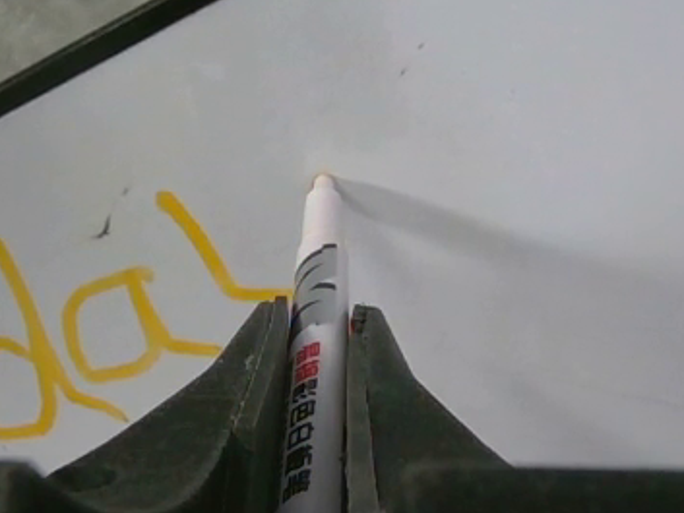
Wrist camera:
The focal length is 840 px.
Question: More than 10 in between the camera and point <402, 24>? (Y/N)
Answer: N.

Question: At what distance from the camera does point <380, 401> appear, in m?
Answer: 0.099 m.

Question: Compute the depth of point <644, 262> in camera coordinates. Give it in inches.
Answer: 7.8 in.

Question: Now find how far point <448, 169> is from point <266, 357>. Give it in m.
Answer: 0.083 m.

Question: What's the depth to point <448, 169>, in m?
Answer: 0.185 m.

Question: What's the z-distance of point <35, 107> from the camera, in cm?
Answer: 17.5 cm.

